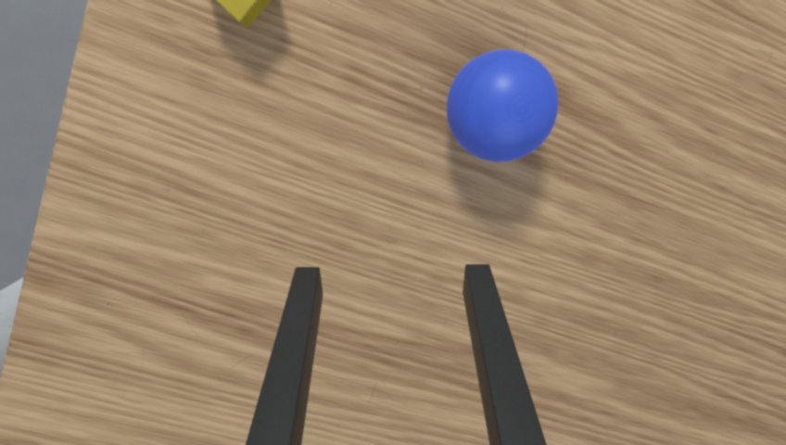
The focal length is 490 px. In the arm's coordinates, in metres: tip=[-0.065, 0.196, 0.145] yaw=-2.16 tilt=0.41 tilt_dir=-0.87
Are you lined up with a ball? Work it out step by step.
Ball: at (502, 106)
Going straight down, the gripper lands at: (356, 176)
Gap right in the picture ≈ 0.066 m
Gap up in the picture ≈ 0.039 m
Picture right, in the arm's axes = (cos(yaw), sin(yaw)) = (cos(-2.16), sin(-2.16)) = (-0.556, -0.831)
Picture up, in the arm's axes = (-sin(yaw), cos(yaw)) = (0.831, -0.556)
Move = gap right × picture right + gap up × picture up = 0.066 × (-0.556, -0.831) + 0.039 × (0.831, -0.556) = (-0.004, -0.077) m
Goal = tip + move = (-0.065, 0.196) + (-0.004, -0.077) = (-0.069, 0.119) m
Length of the move = √((-0.004)² + (-0.077)²) = 0.077 m
Lined up (within 0.02 m)? 0.077 ≥ 0.02, so no
